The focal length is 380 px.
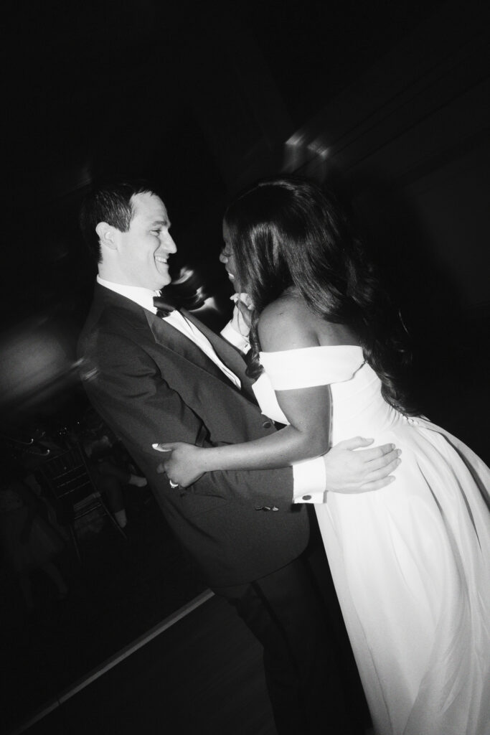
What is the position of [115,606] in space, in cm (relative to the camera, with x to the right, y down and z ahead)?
(-103, 192, 302)

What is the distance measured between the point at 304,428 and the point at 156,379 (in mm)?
438

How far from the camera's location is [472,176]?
2436 millimetres

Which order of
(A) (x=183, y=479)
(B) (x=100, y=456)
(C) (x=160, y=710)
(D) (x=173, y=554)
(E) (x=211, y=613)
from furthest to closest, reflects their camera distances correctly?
(B) (x=100, y=456)
(D) (x=173, y=554)
(E) (x=211, y=613)
(C) (x=160, y=710)
(A) (x=183, y=479)

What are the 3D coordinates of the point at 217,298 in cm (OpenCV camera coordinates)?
(-36, -87, 480)

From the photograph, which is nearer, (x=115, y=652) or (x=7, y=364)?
(x=115, y=652)

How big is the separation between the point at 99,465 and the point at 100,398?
4010 millimetres

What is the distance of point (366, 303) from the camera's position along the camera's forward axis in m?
1.18

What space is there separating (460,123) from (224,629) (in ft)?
11.1

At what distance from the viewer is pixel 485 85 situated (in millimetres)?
2182

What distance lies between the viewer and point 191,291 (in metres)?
4.88

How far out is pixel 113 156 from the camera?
4203 mm

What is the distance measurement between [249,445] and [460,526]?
0.67 meters

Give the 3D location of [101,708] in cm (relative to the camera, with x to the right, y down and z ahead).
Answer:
(-76, 180, 199)

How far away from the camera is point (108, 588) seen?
3357 millimetres

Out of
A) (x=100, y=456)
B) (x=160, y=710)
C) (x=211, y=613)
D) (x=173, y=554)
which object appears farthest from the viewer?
(x=100, y=456)

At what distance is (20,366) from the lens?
5.30 meters

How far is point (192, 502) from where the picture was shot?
117cm

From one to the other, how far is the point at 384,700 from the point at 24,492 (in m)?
3.44

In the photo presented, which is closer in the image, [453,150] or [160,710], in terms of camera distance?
[160,710]

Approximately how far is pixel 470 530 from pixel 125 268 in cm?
140

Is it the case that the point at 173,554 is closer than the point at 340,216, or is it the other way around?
the point at 340,216

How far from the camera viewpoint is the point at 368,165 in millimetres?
2912
